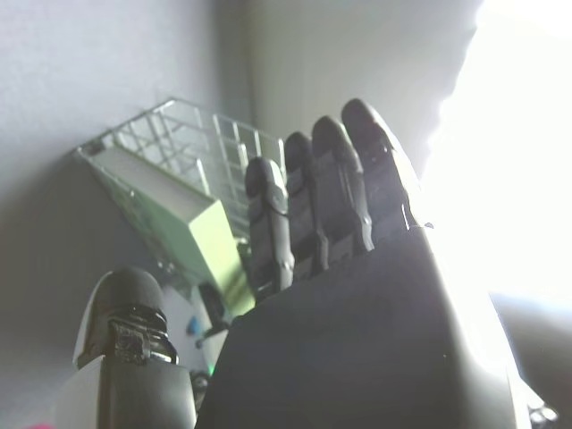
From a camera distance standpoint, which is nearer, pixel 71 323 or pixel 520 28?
pixel 520 28

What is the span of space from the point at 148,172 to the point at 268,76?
26.9 centimetres

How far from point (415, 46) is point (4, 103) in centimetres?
42.4

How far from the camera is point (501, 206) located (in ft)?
1.49

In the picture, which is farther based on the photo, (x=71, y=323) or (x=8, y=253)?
(x=71, y=323)

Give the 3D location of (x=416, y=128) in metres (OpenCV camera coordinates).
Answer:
(0.157, -0.143, 0.420)

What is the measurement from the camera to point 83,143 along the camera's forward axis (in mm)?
318

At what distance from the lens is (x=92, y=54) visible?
0.28 m

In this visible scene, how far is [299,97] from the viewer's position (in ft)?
1.52

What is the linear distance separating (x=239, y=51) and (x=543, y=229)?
53.4 cm

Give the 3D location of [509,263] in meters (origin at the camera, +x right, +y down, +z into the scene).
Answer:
(0.366, 0.063, 0.526)

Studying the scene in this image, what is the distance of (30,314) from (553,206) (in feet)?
2.33

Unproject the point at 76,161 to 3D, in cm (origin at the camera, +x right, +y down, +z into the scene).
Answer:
(-25.2, -7.4, 32.0)

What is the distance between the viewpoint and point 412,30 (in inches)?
13.65

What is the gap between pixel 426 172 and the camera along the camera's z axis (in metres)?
0.46

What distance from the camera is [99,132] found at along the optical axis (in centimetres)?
32.6

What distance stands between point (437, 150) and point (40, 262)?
0.53 metres

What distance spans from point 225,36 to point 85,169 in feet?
0.82

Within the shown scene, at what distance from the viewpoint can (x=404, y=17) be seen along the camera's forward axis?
1.122ft

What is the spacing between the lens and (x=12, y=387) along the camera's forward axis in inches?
14.54
